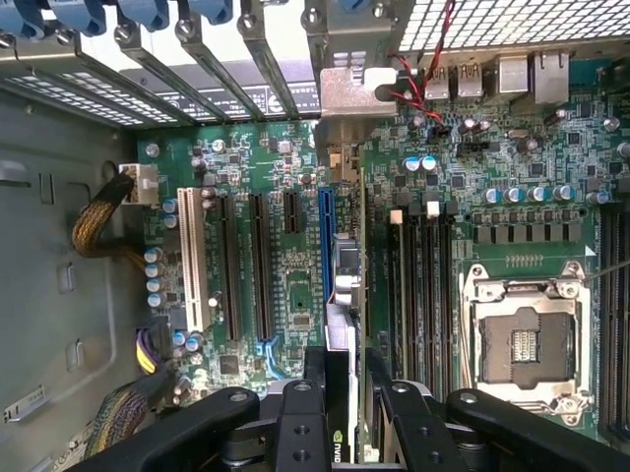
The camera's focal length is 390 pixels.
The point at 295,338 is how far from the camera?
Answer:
approximately 0.241 m
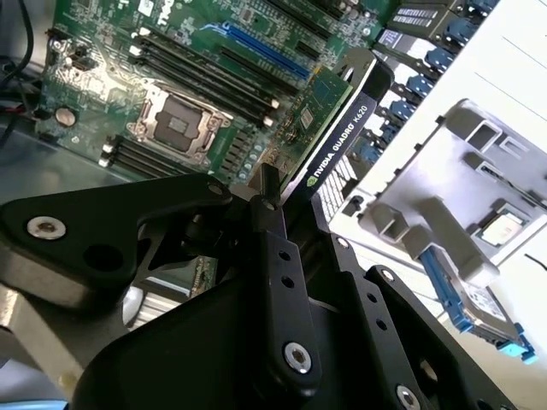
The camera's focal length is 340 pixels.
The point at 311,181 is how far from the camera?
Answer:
approximately 0.133 m
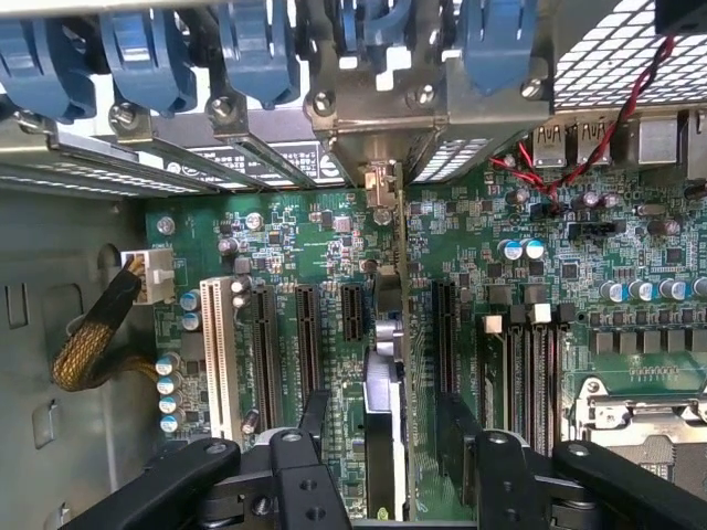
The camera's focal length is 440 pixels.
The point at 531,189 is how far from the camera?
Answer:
approximately 0.190 m
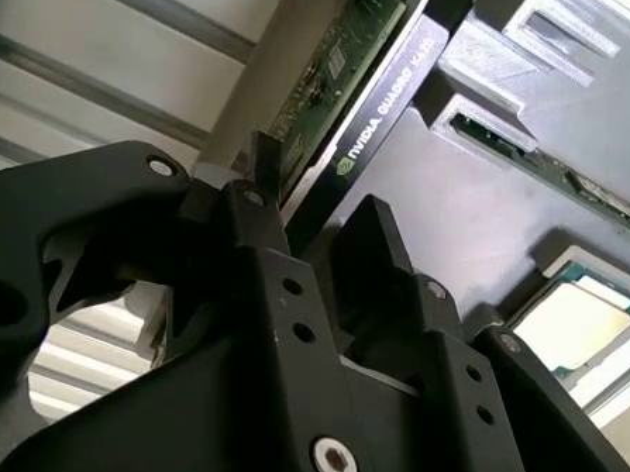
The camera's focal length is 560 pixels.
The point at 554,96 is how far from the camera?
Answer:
approximately 0.202 m
